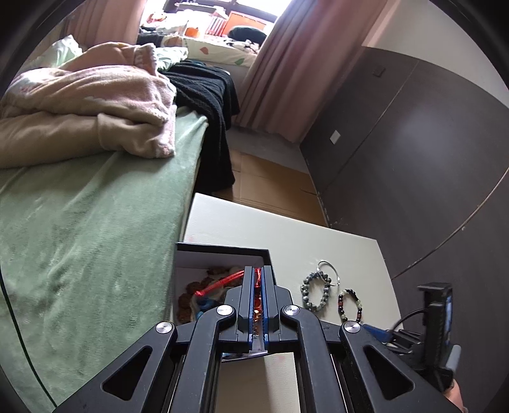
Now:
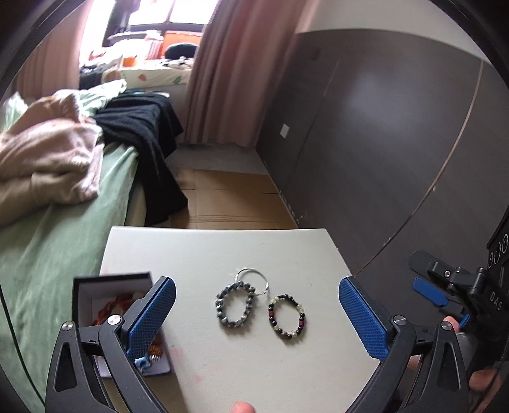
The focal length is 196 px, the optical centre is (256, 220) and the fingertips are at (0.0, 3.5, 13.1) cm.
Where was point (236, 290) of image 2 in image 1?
[316, 279]
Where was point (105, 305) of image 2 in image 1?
[204, 278]
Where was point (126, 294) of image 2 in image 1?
[221, 268]
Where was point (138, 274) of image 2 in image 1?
[249, 249]
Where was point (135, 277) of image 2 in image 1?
[240, 251]
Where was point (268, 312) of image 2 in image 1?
[338, 302]
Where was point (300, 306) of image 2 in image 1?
[359, 302]
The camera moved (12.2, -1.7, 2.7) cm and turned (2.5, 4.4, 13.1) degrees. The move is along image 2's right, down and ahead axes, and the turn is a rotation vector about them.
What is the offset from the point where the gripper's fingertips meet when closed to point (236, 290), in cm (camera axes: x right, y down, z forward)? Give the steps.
Same point in image 1: (316, 279)
Lens distortion: too large to triangulate
Estimated depth ≈ 26.9 cm
Right of the camera ≈ -2.9 cm
Down from the camera ≈ 10.1 cm
From the fingertips = (right, down, depth) - fingertips = (-2.9, 10.1, 26.9) - (0.0, 3.5, 13.1) = (-2.9, 6.6, 13.8) cm
Is that point where the fingertips would close? no
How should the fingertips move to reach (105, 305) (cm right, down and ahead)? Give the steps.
Same point in image 1: (204, 278)
Lens distortion: too large to triangulate
Estimated depth ≈ 16.7 cm
Right of the camera ≈ -18.0 cm
Down from the camera ≈ 10.1 cm
From the fingertips = (right, down, depth) - fingertips = (-18.0, 10.1, 16.7) - (0.0, 3.5, 13.1) = (-18.0, 6.6, 3.6) cm
Is that point where the fingertips would close? no
